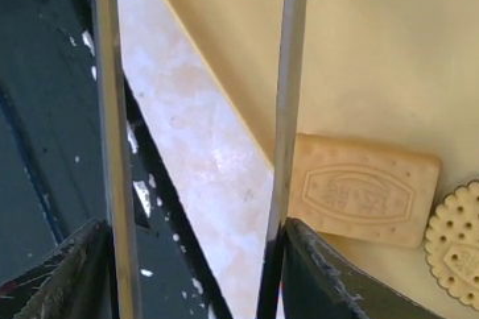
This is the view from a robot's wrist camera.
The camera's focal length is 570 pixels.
If the robot kept only the left half of the image, would the rectangular biscuit still be visible?
Answer: no
Compared with panning right, does panning the camera left carry more or less chance of the rectangular biscuit blocking the middle of the view?
Answer: less
